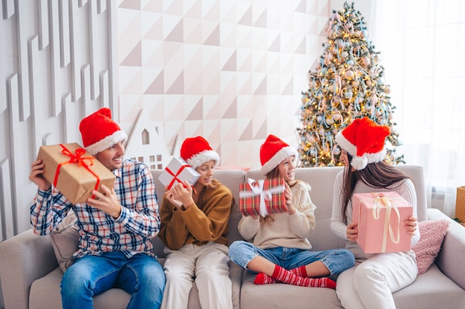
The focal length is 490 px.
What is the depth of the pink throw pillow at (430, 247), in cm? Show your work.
Opposite edges: (435, 220), (420, 274)
Actual span ≈ 29.1 cm
Span in the image = √((435 - 420)² + (274 - 220)²) = 56 px
Distance from the camera = focal length · actual span / span in the image = 490 · 29.1 / 56 = 254.6 cm
